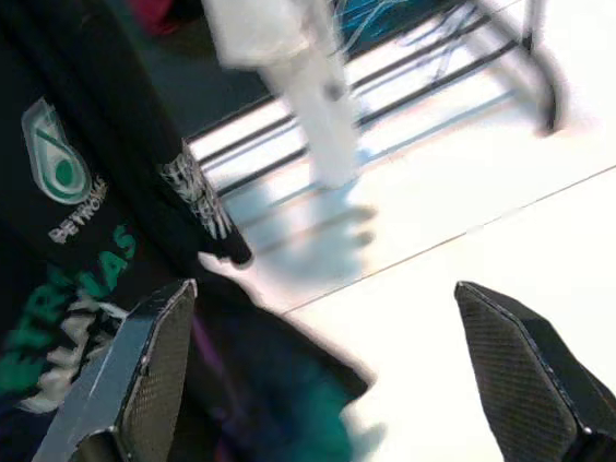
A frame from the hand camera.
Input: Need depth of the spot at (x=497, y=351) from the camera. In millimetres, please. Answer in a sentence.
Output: In camera coordinates, the spot at (x=497, y=351) has a depth of 95 mm.
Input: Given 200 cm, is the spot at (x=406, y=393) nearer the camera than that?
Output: yes
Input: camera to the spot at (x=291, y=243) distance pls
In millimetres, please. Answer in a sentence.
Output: The spot at (x=291, y=243) sits 977 mm from the camera.
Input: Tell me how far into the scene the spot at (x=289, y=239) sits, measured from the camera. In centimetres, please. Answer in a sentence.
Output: From the lens, the spot at (x=289, y=239) is about 98.4 cm away.
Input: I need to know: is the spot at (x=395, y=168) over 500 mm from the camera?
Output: yes
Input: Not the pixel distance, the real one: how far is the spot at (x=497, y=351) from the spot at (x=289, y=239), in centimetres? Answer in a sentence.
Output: The distance separating the spot at (x=497, y=351) and the spot at (x=289, y=239) is roughly 89.3 cm.
